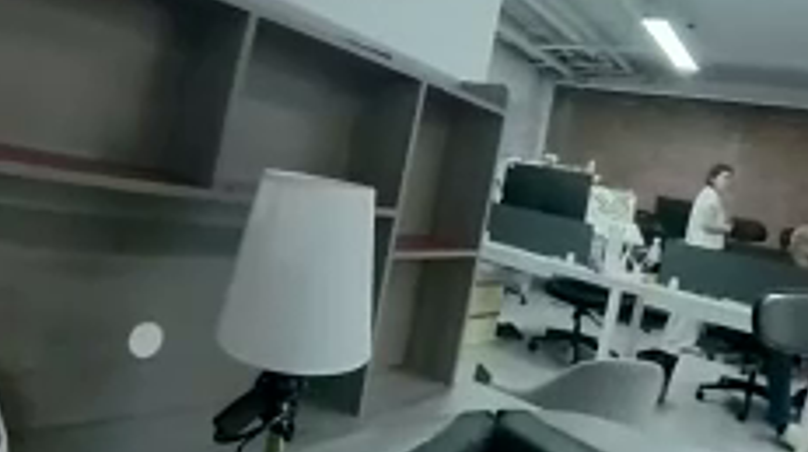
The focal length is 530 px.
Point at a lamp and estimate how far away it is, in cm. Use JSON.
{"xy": [295, 285], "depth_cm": 48.0}
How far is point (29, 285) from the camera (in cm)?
51.0
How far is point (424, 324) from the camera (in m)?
1.102
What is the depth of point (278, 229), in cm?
48.4
